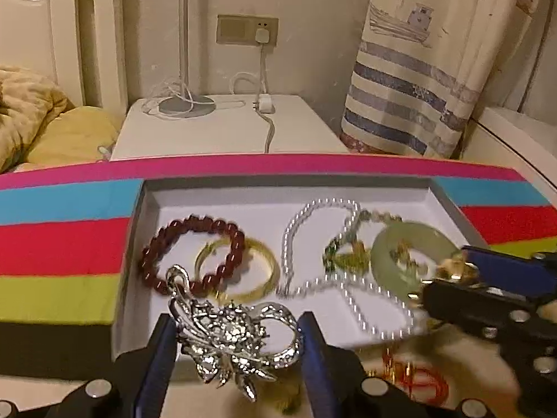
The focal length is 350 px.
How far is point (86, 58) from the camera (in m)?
0.810
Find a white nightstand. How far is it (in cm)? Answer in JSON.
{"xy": [228, 126], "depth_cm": 78.2}
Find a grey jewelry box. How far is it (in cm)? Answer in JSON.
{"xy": [132, 261], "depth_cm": 22.7}
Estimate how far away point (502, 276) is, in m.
0.133
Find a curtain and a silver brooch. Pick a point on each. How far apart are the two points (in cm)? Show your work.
Curtain: at (450, 17), depth ≈ 53.4 cm
Silver brooch: at (232, 336), depth ≈ 11.9 cm
Gap across the image ≈ 70.4 cm
Depth gap = 53.4 - 11.9 = 41.5 cm
Distance = √(gap across the image² + depth gap²) = √(70.4² + 41.5²) = 81.7 cm
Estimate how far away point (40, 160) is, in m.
0.682
